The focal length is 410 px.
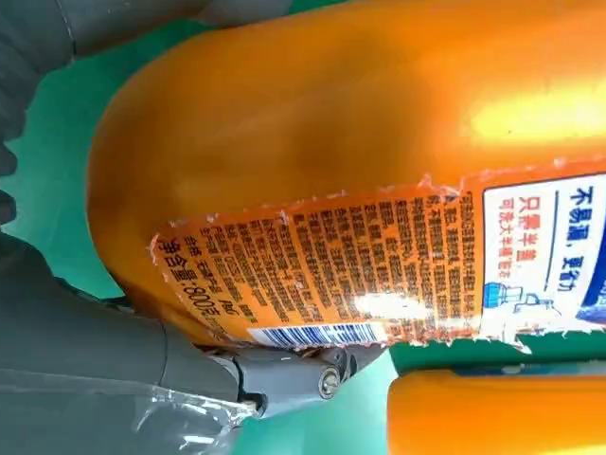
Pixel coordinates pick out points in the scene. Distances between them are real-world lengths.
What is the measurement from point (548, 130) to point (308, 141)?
0.040 m

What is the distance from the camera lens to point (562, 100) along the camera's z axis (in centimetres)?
6.6

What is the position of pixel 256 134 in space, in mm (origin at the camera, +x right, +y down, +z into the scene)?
(-9, -17, 76)

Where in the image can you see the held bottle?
(388,191)

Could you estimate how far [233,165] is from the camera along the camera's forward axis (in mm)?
77

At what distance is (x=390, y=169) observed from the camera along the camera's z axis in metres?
0.072

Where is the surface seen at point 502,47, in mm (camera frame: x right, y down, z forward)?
(33, -29, 67)

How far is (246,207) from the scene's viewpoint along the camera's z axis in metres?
0.078

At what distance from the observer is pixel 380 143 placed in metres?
0.072

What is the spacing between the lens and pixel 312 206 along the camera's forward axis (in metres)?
0.076

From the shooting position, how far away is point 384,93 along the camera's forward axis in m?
0.071

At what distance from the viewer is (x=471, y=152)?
0.226 ft
